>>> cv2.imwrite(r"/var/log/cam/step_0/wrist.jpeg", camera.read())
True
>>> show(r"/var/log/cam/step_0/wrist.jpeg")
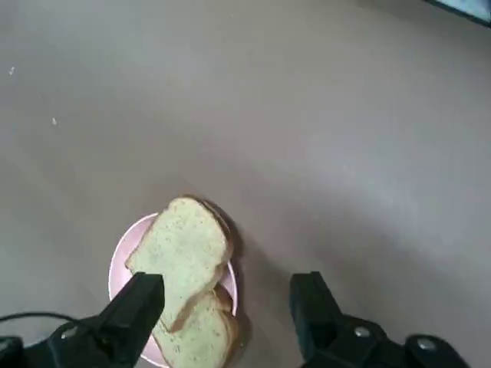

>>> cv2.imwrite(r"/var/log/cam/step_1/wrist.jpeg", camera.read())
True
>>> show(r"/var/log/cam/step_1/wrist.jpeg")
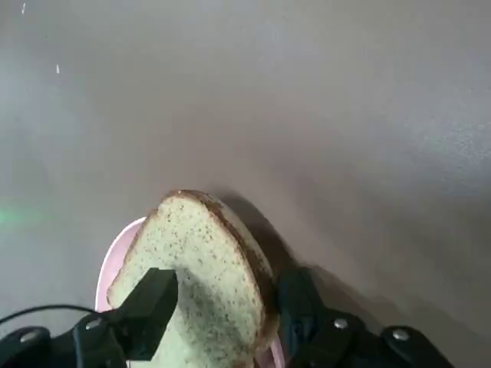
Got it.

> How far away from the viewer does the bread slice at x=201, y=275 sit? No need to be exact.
approximately 163 mm
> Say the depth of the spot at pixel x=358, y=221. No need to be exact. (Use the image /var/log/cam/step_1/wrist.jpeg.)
approximately 159 mm
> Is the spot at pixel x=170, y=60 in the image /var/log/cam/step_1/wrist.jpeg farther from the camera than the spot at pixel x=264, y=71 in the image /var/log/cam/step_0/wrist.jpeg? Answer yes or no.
no
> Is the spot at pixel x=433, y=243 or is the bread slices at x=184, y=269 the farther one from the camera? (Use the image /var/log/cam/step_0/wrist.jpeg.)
the bread slices at x=184, y=269
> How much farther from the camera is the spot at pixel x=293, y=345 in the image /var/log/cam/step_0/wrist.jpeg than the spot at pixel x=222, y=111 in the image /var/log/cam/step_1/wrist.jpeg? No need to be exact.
130 mm
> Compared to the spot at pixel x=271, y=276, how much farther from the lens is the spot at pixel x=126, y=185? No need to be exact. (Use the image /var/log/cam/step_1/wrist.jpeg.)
approximately 136 mm
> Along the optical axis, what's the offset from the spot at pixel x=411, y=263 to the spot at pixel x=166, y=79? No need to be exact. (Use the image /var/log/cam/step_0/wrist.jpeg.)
approximately 135 mm
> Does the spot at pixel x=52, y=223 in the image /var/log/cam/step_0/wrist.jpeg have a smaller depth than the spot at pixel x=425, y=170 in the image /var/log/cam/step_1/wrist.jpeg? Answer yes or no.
no
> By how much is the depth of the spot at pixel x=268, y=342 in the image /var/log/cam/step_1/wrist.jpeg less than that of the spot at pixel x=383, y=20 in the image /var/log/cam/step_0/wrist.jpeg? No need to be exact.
185 mm
